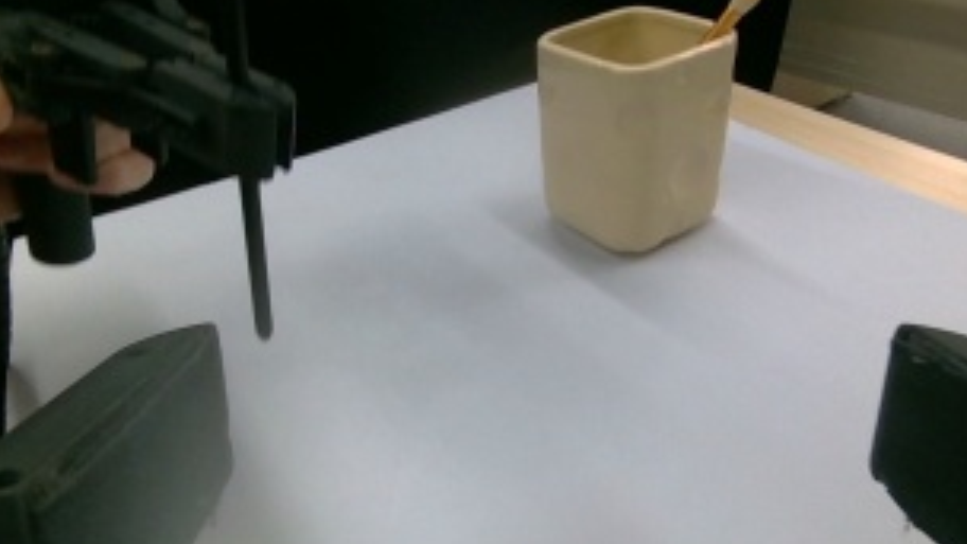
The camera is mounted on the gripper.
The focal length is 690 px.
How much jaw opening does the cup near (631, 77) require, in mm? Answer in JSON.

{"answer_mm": 98}

